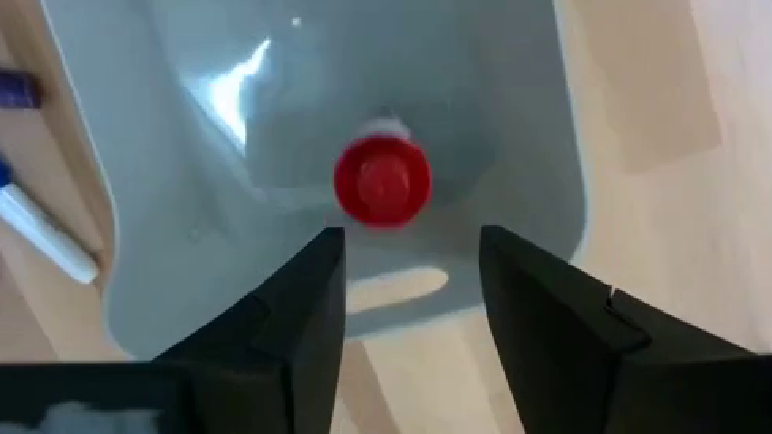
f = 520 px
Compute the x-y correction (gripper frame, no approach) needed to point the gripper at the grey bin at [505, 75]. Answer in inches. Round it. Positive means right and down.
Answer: (1, -1)
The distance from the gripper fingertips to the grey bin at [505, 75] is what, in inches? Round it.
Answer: 4
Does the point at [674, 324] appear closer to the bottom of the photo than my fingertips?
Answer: yes
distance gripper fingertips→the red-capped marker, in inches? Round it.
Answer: 1
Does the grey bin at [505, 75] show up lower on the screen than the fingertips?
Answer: no
